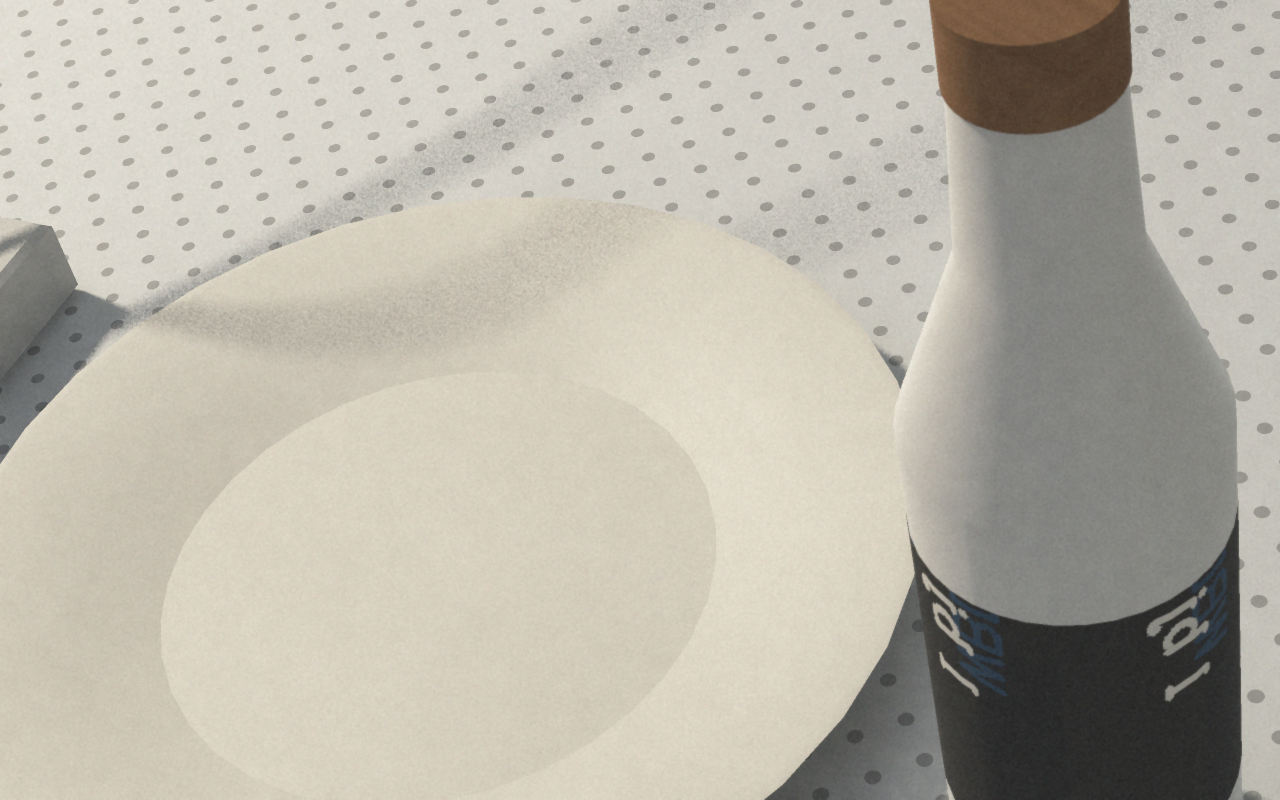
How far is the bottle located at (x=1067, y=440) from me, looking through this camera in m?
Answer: 0.419 m
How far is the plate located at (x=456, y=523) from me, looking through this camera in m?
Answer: 0.641 m
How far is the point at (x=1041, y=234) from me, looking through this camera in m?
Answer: 0.398 m
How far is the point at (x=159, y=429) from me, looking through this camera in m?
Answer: 0.674 m
